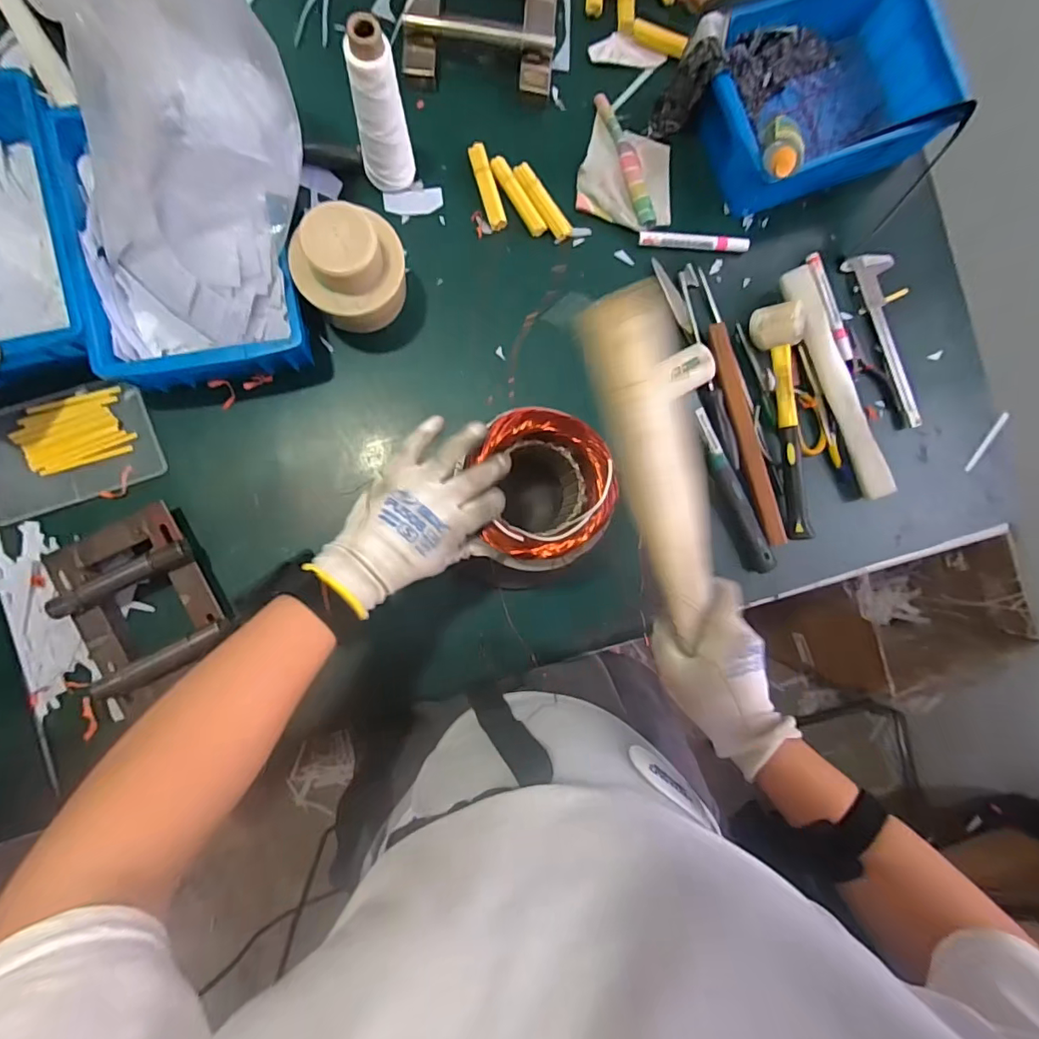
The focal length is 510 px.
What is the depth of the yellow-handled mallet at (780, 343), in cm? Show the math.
Opposite edges: (782, 302), (791, 539)
Physical size parallel to the image plane ≈ 28.5 cm
Size in pixels = √((791 − 782)² + (539 − 302)²) = 237 px
Distance from the camera = focal length × physical size / size in pixels = 510 × 28.5 / 237 = 61.3 cm
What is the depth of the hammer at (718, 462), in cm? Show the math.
Opposite edges: (684, 349), (758, 573)
Physical size parallel to the image plane ≈ 27.9 cm
Size in pixels = √((758 − 684)² + (573 − 349)²) = 236 px
Distance from the camera = focal length × physical size / size in pixels = 510 × 27.9 / 236 = 60.3 cm
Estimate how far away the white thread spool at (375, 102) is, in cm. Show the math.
Opposite edges: (357, 11), (394, 192)
Physical size parallel to the image plane ≈ 19.2 cm
Size in pixels = √((394 − 357)² + (192 − 11)²) = 185 px
Distance from the camera = focal length × physical size / size in pixels = 510 × 19.2 / 185 = 52.9 cm
